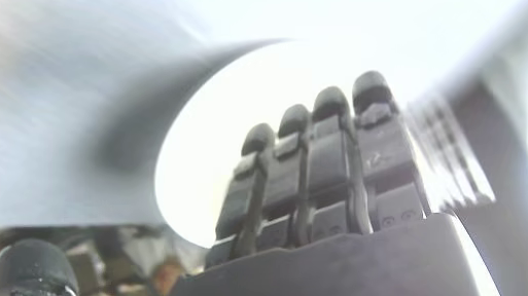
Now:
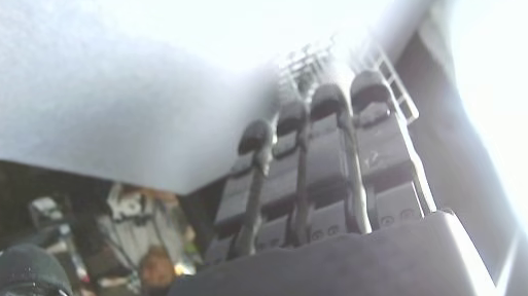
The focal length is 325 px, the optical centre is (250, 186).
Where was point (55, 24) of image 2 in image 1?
[28, 114]
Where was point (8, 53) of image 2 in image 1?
out of view
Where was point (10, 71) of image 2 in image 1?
out of view
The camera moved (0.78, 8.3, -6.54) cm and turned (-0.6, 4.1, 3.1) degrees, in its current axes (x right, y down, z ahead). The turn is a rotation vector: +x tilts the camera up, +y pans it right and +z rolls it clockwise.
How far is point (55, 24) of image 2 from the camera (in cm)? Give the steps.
In image 1: (28, 114)
Lens distortion: too large to triangulate
Estimated depth ≈ 22.5 cm
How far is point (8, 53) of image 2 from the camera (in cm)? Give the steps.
In image 1: out of view, so can't triangulate
Estimated depth ≈ 23.1 cm
